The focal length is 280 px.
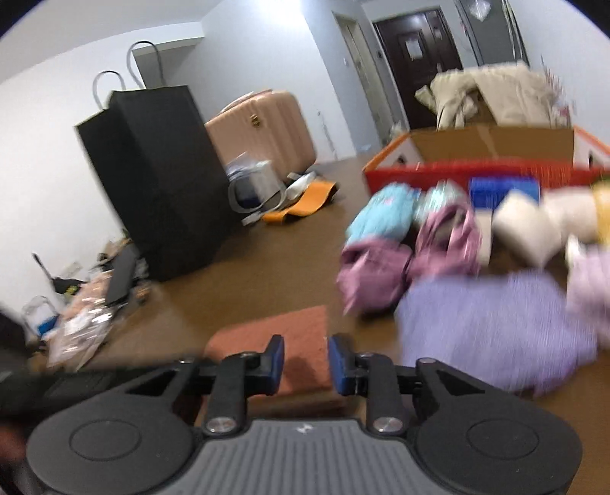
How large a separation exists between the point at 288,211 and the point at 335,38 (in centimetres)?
318.3

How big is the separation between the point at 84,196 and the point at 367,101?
10.891 feet

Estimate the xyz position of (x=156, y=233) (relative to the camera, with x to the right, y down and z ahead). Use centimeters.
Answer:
(-24.1, -6.6, 40.6)

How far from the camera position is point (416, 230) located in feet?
0.809

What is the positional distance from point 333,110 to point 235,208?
2466 mm

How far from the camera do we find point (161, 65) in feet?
9.420

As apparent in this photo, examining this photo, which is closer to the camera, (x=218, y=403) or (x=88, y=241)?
(x=218, y=403)

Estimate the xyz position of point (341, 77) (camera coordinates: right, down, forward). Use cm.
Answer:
(35.5, -207.8, 244.9)

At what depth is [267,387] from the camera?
9.0 cm

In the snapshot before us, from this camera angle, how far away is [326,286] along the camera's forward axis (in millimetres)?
276

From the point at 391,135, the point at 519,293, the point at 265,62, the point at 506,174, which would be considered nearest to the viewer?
the point at 519,293

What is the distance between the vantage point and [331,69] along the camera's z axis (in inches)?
90.03

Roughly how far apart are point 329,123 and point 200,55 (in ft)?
6.622

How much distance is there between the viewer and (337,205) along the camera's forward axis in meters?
0.447

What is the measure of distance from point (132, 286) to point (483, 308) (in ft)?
1.570

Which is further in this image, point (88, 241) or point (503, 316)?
point (88, 241)

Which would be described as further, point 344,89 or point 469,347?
point 344,89

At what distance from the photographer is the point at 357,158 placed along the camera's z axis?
0.672m

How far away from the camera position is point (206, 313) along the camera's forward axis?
0.318 metres

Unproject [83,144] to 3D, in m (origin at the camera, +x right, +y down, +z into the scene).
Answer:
(-0.360, -0.210, 0.311)

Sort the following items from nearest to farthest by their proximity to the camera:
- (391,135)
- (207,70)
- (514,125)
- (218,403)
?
(218,403) → (514,125) → (207,70) → (391,135)

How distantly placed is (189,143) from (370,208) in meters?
0.368

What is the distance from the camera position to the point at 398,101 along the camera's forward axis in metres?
3.836
